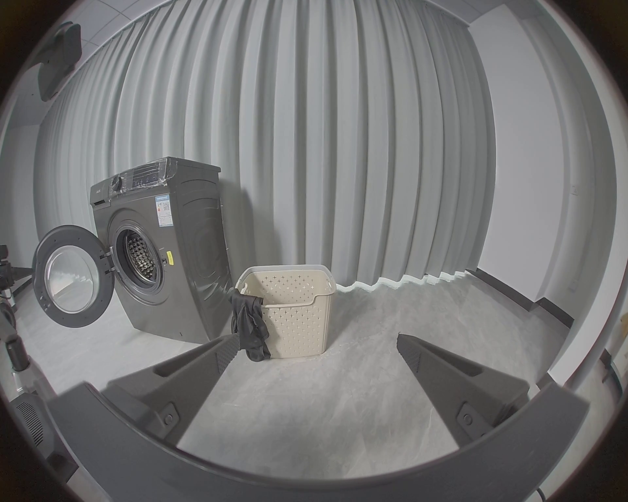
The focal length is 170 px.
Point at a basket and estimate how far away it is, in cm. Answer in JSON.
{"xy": [297, 293], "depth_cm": 85.0}
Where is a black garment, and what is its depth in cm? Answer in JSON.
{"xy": [247, 323], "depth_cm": 52.6}
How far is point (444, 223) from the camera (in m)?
1.151
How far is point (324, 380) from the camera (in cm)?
59.0
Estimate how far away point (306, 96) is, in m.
0.818
